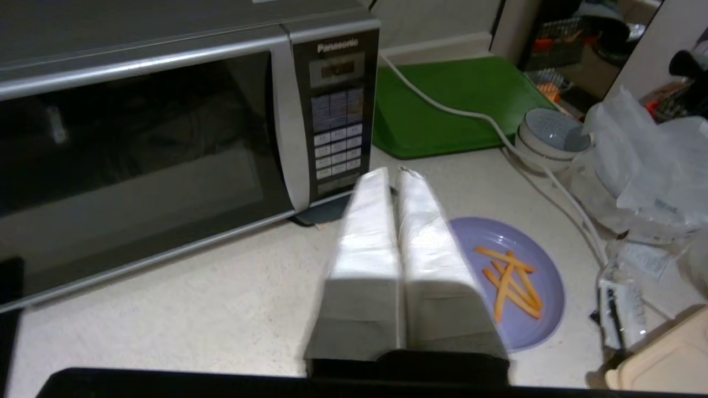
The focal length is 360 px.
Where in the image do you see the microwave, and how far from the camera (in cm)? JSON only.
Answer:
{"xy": [165, 110], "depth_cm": 33.5}

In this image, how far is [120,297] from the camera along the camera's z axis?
455mm

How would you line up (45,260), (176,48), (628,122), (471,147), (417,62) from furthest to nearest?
(417,62), (471,147), (628,122), (45,260), (176,48)

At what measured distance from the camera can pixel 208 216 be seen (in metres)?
0.453

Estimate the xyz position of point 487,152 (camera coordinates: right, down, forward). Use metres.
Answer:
(0.240, -0.084, 0.649)

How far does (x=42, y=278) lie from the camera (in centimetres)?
40.9

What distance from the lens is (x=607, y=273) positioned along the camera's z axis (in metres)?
0.488

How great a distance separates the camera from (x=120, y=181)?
36.8 cm

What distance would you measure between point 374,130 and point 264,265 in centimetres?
33.6

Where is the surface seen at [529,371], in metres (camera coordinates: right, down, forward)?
(0.206, 0.206, 0.419)

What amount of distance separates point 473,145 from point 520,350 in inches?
14.08

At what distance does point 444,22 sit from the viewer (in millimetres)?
852

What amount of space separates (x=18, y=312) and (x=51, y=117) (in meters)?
0.300

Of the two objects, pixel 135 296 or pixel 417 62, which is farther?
pixel 417 62

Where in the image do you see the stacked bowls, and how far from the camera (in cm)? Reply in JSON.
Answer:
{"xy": [547, 139], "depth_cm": 57.1}

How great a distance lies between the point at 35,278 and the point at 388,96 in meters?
0.612

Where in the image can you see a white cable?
(443, 107)

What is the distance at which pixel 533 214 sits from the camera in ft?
1.855

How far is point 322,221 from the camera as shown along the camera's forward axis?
1.722 feet

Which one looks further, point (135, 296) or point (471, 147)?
point (471, 147)
